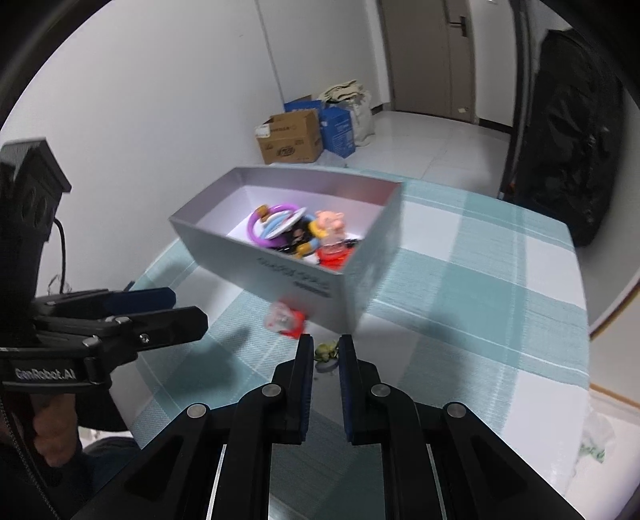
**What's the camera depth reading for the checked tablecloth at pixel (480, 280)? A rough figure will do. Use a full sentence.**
The camera sees the checked tablecloth at pixel (480, 280) at a depth of 6 in.

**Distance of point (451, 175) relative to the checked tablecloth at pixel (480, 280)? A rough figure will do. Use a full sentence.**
As the crow flies, the checked tablecloth at pixel (480, 280) to point (451, 175) is 45 in.

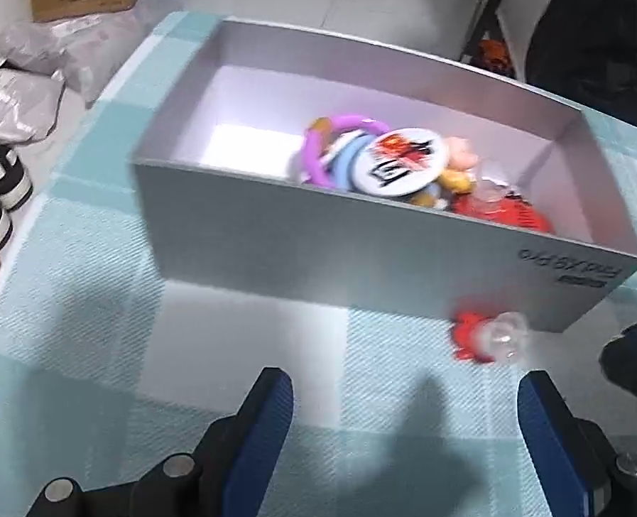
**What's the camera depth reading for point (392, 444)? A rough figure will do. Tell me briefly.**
The camera sees point (392, 444) at a depth of 6 in.

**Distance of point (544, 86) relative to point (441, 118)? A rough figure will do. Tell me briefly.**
As the crow flies, point (441, 118) to point (544, 86) is 17 in.

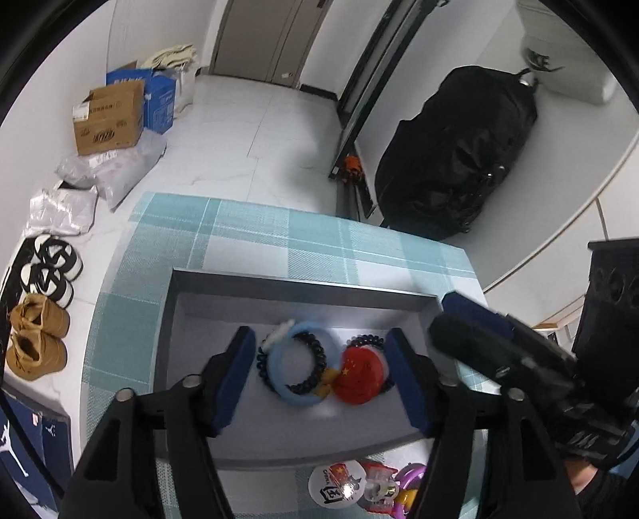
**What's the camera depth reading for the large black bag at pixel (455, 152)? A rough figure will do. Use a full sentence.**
The camera sees the large black bag at pixel (455, 152) at a depth of 14 in.

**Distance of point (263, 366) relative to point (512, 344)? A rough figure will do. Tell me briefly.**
As the crow flies, point (512, 344) to point (263, 366) is 6 in.

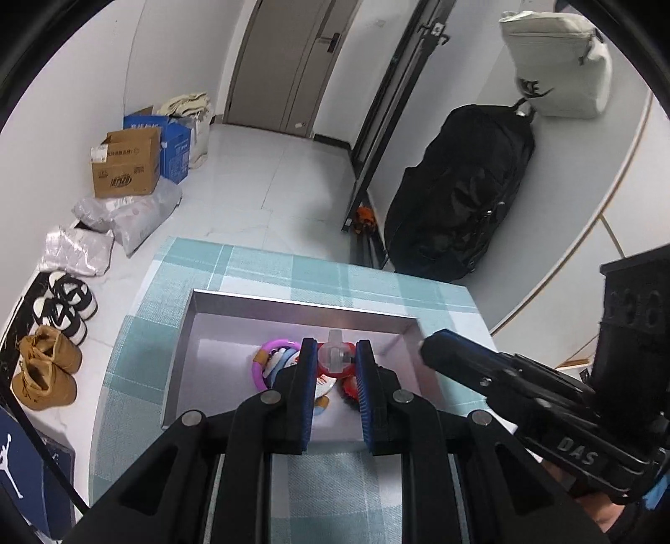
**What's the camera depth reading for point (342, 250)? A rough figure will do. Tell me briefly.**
The camera sees point (342, 250) at a depth of 42 in.

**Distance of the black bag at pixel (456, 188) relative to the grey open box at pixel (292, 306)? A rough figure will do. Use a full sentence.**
As the crow flies, the grey open box at pixel (292, 306) to the black bag at pixel (456, 188) is 16 in.

